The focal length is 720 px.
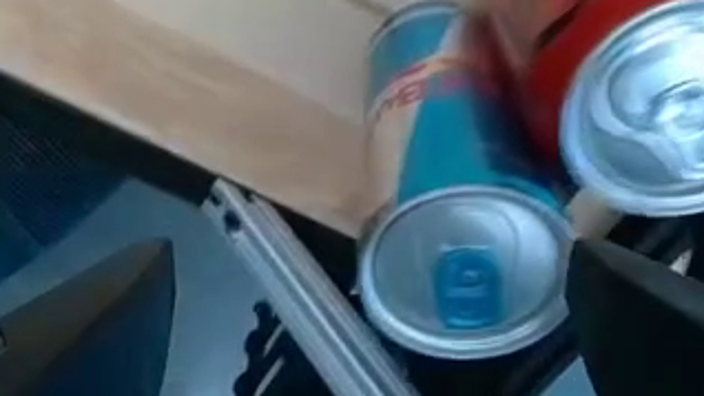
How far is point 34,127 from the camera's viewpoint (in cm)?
31.4

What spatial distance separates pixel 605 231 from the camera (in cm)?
30.9

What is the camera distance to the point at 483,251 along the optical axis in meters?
0.17

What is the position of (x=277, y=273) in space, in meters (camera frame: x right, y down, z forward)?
(-0.032, 0.031, 0.305)

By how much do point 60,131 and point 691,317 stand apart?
290 mm

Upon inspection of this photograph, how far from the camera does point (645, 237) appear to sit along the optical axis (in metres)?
0.30

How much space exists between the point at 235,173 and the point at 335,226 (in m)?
0.05

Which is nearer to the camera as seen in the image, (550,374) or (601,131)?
(601,131)

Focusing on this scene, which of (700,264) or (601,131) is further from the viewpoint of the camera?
(700,264)

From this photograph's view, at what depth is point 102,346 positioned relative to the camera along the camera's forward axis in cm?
7.8

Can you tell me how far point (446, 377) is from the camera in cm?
29.1

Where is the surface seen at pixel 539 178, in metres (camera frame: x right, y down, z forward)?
(0.044, -0.005, 0.174)

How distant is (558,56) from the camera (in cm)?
16.1

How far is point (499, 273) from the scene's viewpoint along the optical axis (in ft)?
0.58

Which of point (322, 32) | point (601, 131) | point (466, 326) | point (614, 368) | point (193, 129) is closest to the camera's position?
point (614, 368)

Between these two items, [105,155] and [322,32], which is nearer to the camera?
[322,32]

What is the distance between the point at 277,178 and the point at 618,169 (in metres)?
0.18

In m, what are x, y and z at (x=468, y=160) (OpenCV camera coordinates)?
(0.027, -0.009, 0.173)

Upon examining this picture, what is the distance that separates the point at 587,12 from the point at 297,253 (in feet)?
0.60

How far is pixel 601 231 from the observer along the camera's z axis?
12.16 inches

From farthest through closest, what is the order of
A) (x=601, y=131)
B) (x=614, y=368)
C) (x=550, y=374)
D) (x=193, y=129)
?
(x=550, y=374) > (x=193, y=129) > (x=601, y=131) > (x=614, y=368)

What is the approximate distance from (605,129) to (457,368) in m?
0.16

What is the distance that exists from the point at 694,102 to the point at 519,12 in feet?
0.17
